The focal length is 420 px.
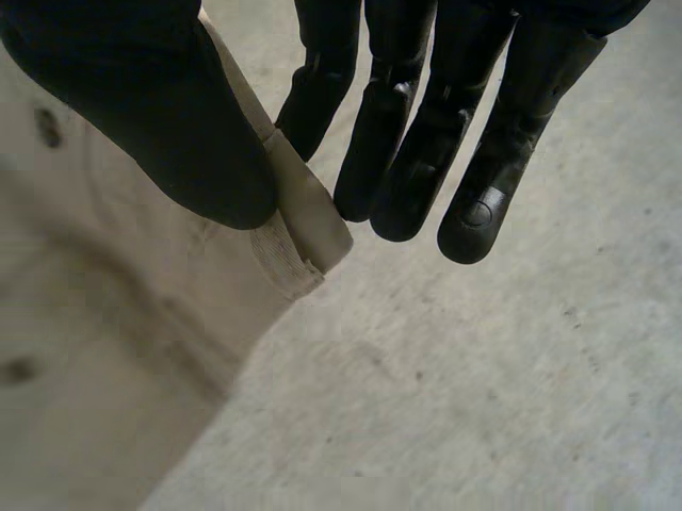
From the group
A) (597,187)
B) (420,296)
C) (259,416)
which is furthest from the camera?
(597,187)

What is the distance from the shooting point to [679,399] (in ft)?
2.099

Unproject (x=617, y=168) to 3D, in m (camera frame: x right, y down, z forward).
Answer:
(0.521, -0.155, 0.774)

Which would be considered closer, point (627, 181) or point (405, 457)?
point (405, 457)

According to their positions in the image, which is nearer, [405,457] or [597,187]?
[405,457]

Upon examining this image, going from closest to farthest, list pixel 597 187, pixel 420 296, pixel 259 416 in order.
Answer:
pixel 259 416, pixel 420 296, pixel 597 187

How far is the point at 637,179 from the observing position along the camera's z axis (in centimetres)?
77.1

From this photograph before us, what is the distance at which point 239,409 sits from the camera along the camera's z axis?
55.4cm

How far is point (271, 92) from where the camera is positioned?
2.395 feet

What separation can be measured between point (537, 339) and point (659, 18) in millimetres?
816

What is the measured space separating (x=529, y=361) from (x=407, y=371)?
19.1 cm

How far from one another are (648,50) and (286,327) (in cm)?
95.7

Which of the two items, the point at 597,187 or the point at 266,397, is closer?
the point at 266,397

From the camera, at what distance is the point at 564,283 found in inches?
26.85

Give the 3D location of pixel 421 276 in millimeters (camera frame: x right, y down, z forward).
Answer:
(130, 38, 653)

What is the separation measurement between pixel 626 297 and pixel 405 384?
40.9 cm

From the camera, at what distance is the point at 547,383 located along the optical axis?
24.45 inches

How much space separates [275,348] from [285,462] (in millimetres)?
146

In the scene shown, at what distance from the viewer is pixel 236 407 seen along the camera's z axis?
1.821ft

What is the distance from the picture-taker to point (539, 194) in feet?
2.411

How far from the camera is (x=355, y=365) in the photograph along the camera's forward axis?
0.593 m

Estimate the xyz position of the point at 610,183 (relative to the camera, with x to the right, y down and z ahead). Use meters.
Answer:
(0.499, -0.125, 0.761)

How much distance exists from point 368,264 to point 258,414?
10.43 inches
